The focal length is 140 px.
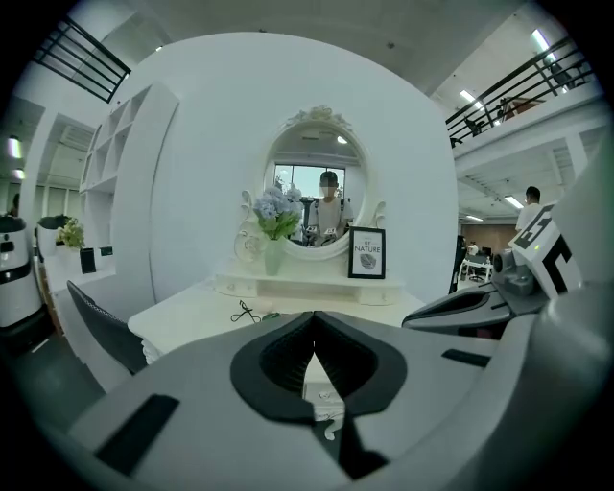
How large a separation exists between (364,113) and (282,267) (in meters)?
0.840

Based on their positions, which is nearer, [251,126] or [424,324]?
[424,324]

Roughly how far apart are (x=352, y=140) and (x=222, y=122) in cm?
67.3

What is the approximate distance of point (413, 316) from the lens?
12.3cm

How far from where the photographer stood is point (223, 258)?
0.623 metres

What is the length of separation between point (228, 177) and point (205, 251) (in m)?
0.373

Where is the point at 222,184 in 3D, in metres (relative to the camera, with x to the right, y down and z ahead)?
(-0.405, -0.276, 0.591)

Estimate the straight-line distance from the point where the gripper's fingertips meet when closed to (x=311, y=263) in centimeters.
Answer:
49.3

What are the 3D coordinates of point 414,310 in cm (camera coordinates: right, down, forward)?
(39.4, 24.9, 44.1)

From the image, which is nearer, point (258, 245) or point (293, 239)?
point (258, 245)

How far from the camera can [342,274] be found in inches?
22.73

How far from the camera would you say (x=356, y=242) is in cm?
55.7

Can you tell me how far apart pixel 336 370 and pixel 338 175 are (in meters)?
0.693

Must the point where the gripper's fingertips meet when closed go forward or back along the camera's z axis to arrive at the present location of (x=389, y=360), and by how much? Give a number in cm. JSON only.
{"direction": "back", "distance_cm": 6.3}

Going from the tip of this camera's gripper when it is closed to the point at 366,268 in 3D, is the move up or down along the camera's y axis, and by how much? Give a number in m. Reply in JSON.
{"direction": "down", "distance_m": 0.047}

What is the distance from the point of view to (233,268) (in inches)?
21.71

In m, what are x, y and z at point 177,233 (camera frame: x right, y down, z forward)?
(-0.705, -0.054, 0.617)

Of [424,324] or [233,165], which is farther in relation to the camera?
[233,165]

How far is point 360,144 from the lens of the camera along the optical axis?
553 mm

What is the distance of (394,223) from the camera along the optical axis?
0.599 meters

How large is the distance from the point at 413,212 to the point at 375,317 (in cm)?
53.2

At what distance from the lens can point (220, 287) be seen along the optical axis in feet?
1.602

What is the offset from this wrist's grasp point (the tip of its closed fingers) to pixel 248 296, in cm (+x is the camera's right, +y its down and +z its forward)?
(-22.8, 14.3, 38.4)

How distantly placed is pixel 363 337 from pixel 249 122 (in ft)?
2.853

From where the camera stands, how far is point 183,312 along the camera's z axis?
331mm
